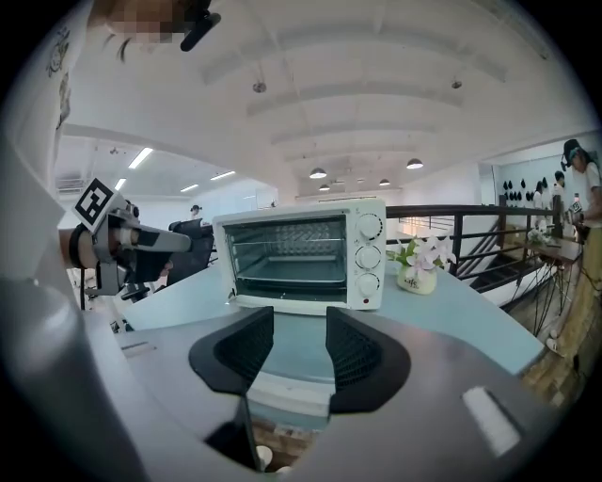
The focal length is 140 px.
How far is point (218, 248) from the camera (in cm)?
35.9
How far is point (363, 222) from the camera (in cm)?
25.6
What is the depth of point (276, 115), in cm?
272.1
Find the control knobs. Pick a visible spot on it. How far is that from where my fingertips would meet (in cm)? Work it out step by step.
Where the fingertips would meet: pixel (292, 305), depth ≈ 10.7 cm
Control knobs: pixel (370, 253), depth ≈ 26.4 cm
Forward = object depth − fingertip depth = 26.4 − 10.7 = 15.7 cm
Right of the fingertips ≈ 14.5 cm
Down from the fingertips ≈ -2.3 cm
Straight-line distance = √(forward² + right² + down²) = √(15.7² + 14.5² + (-2.3)²) = 21.5 cm
